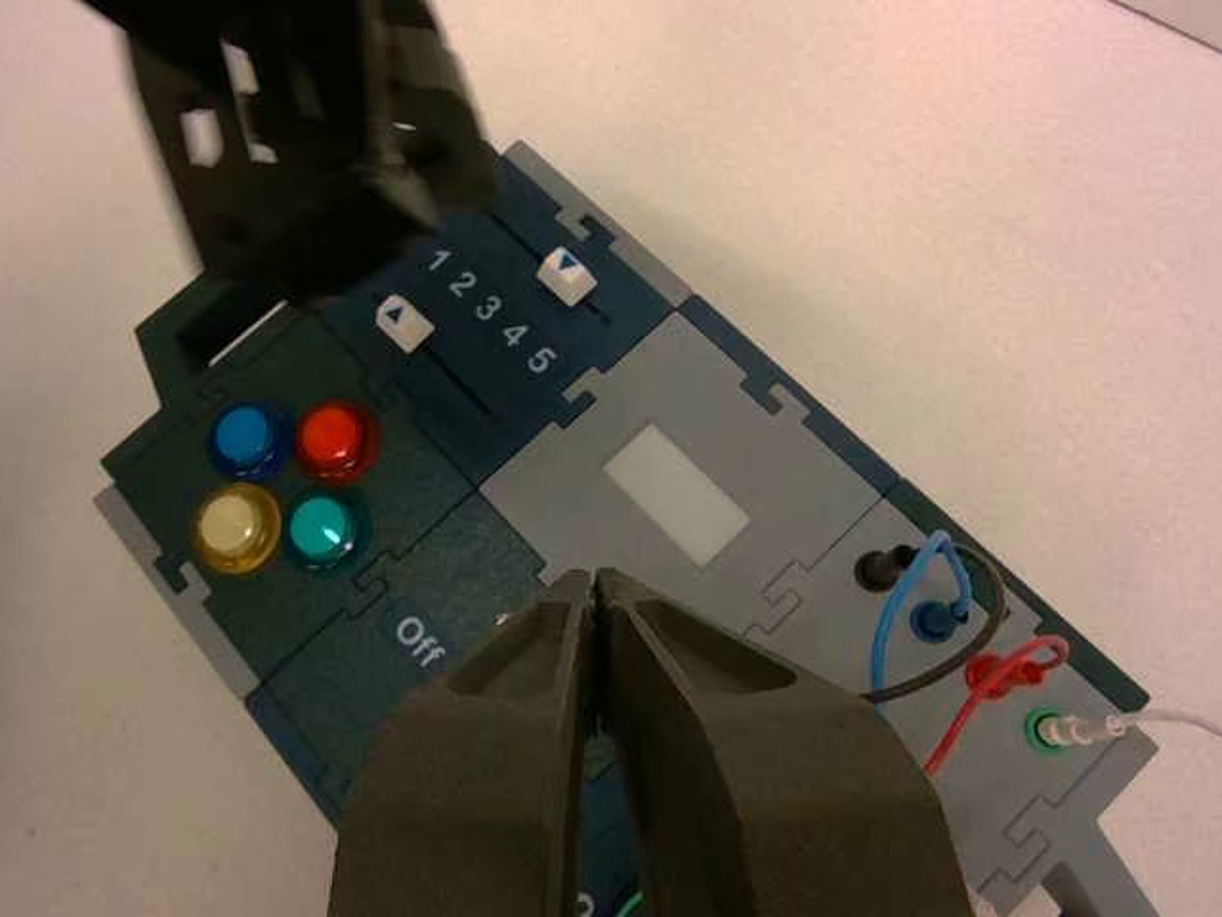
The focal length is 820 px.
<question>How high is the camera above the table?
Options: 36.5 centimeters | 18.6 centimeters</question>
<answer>36.5 centimeters</answer>
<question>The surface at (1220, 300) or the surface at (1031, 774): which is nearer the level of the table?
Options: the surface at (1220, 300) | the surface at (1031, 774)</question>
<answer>the surface at (1220, 300)</answer>
